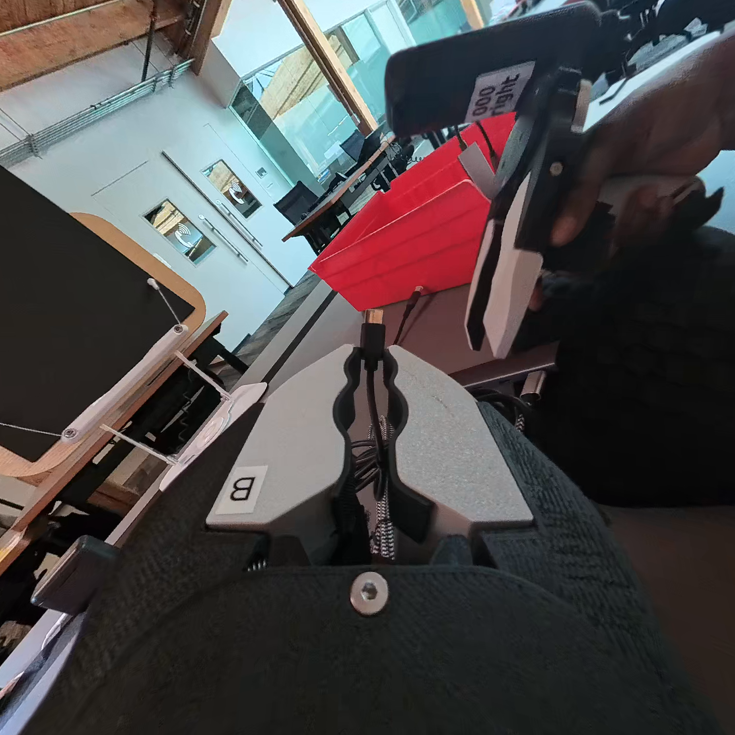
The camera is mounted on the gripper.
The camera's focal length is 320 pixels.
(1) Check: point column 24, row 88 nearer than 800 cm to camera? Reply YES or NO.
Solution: YES
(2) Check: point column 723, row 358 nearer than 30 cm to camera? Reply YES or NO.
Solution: YES
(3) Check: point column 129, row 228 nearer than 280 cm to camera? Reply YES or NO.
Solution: NO
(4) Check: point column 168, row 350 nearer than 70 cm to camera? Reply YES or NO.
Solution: YES
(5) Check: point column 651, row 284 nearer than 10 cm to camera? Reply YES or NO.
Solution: NO
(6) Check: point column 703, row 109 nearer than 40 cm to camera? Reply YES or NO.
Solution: YES
